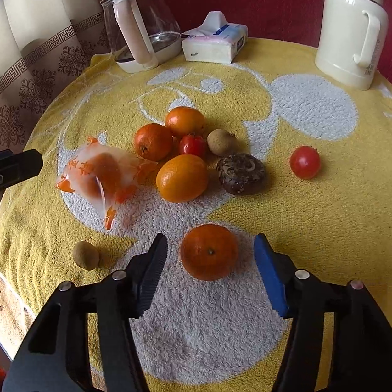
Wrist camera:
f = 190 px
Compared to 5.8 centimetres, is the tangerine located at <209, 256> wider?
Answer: No.
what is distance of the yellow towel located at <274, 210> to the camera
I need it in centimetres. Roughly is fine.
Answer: The depth is 16 centimetres.
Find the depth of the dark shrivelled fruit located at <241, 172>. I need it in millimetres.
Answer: Estimated at 151 millimetres.
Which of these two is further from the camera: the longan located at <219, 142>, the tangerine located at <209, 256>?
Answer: The farther one is the longan.
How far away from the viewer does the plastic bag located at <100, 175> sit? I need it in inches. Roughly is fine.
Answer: I'd say 6 inches.
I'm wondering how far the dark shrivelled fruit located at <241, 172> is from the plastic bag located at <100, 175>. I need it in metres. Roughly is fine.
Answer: About 0.12 metres, straight-line.
